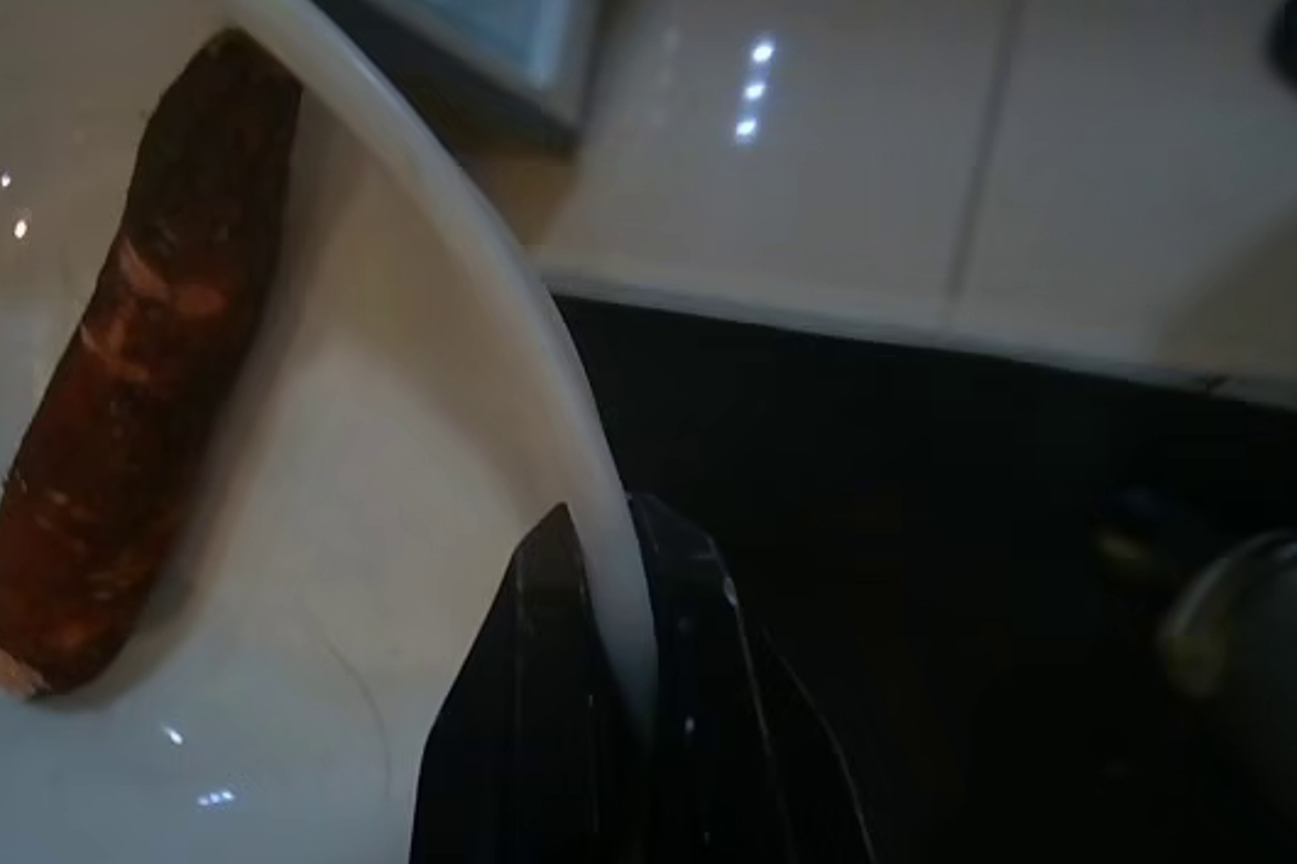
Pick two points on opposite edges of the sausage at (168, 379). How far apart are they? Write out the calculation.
True span ≈ 2.0 cm
Opposite edges: (71, 340), (223, 401)
Apparent span = √((223 − 71)² + (401 − 340)²) = 164 px
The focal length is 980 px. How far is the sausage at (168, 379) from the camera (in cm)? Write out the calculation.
Depth = focal length × true span ÷ apparent span = 980 × 2.0 ÷ 164 = 12.0 cm
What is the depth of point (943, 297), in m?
0.65
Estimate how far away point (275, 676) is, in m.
0.15
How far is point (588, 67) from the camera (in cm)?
73.7
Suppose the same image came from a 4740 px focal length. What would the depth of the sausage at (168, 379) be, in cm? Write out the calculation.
Depth = focal length × true span ÷ apparent span = 4740 × 2.0 ÷ 164 = 57.8 cm
